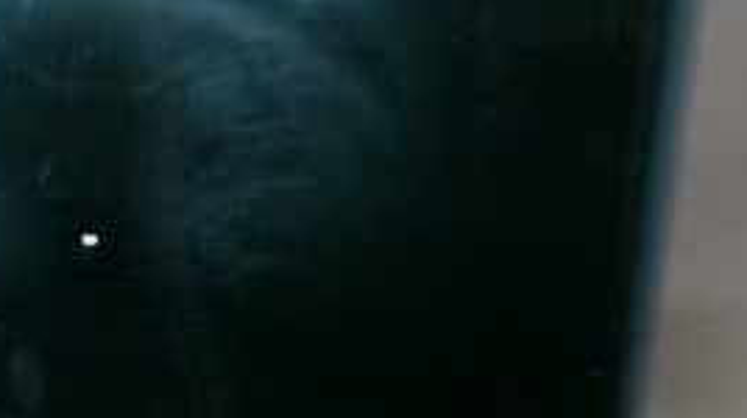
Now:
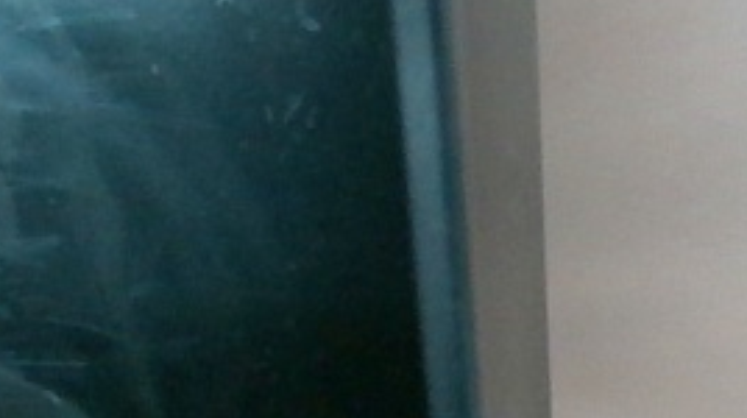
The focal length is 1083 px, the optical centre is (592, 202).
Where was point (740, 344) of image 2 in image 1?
out of view
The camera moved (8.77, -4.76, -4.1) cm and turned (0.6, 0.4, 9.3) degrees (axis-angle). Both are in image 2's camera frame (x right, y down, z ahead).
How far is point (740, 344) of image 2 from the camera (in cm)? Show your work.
In image 1: out of view, so can't triangulate
Depth ≈ 32.4 cm
